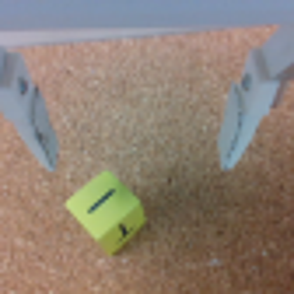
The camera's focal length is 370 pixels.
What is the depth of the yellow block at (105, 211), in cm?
21.1
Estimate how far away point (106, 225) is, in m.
0.211
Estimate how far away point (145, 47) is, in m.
0.332
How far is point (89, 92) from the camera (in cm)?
31.4
